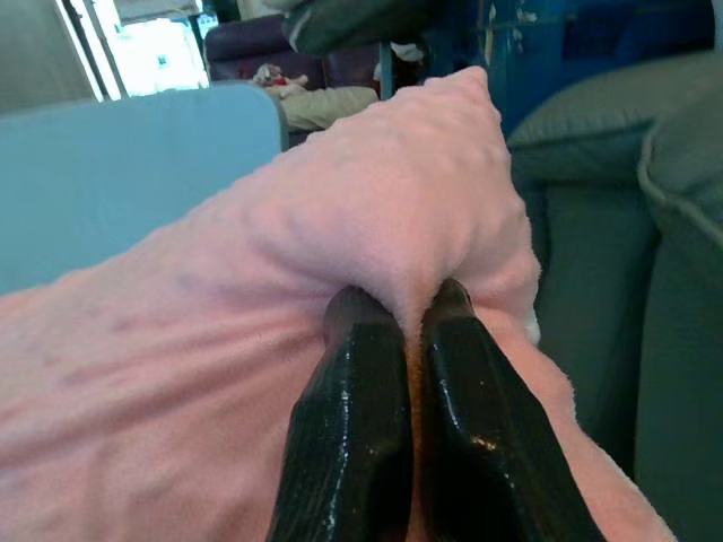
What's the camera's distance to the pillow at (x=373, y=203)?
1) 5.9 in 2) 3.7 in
2
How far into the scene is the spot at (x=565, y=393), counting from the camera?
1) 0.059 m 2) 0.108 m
2
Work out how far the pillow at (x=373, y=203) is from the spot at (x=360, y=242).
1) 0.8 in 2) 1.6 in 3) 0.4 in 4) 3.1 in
3
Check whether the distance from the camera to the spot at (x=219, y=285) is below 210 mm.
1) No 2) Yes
2
